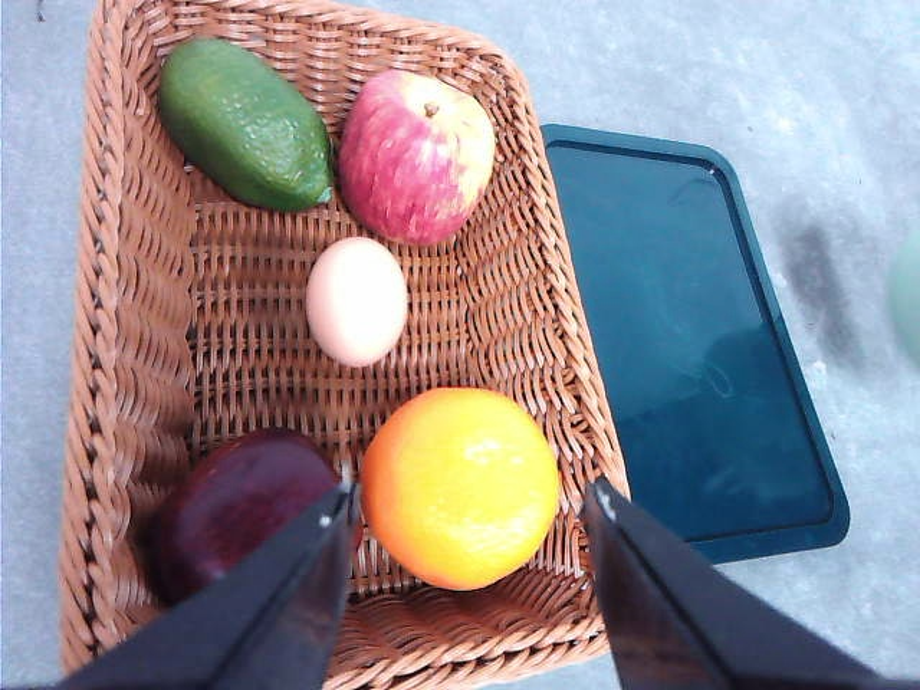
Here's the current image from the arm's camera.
The range from the camera to the dark purple fruit is two hundred six millimetres.
The green avocado is roughly fifty-five millimetres across.
The egg is roughly forty-three millimetres across.
Measured across, the apple comes to sixty-seven millimetres.
